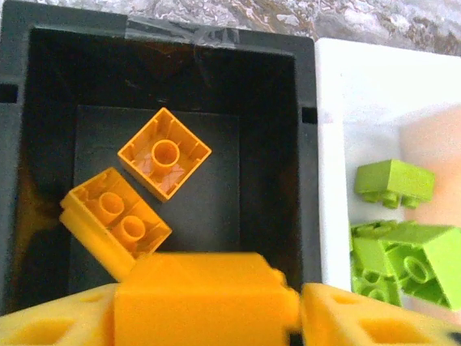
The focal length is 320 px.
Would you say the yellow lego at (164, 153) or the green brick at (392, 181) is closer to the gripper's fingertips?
yellow lego

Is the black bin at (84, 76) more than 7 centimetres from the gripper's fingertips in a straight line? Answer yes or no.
Yes

